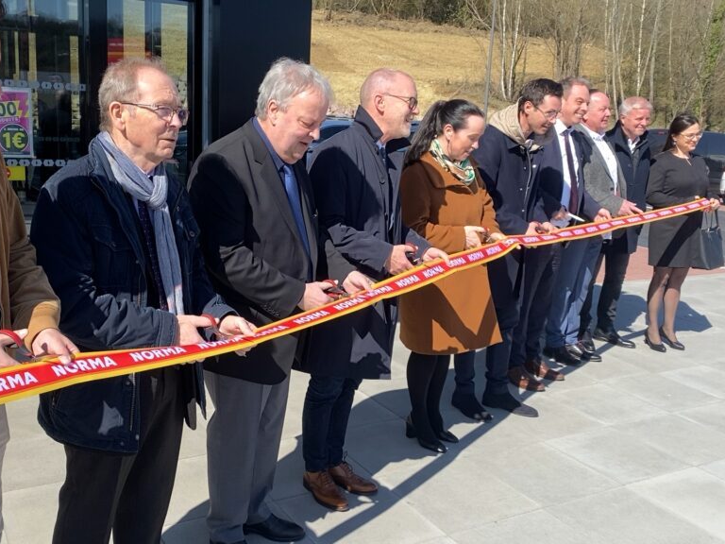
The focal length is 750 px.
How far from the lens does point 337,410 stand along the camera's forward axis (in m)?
4.01

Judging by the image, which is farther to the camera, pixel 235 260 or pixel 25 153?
pixel 25 153

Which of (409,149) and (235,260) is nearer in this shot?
(235,260)

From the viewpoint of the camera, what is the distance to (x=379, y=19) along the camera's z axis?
64.0 metres

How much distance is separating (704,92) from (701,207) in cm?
2941

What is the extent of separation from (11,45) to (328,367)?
3867mm

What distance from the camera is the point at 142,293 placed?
2.47 meters

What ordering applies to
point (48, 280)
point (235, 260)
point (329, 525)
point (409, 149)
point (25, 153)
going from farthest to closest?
1. point (25, 153)
2. point (409, 149)
3. point (329, 525)
4. point (235, 260)
5. point (48, 280)

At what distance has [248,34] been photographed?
18.9 ft

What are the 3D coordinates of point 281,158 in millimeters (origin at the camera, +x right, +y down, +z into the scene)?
(-346, -487, 3192)

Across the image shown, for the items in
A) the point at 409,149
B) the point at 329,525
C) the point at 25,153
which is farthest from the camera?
the point at 25,153

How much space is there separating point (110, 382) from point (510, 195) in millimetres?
3383

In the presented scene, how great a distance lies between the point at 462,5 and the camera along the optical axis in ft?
214

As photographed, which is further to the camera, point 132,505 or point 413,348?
point 413,348

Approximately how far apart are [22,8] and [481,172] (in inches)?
144

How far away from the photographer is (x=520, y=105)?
5.02m

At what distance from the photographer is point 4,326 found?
7.11ft

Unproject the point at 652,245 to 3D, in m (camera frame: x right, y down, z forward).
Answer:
(2.61, -0.24, 6.91)

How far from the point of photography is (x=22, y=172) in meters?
5.78

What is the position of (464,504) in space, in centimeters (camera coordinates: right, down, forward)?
(53, 121, 392)

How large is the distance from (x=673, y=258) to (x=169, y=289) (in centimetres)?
547

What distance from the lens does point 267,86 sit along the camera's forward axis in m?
3.13

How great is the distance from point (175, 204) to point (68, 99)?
3825 mm
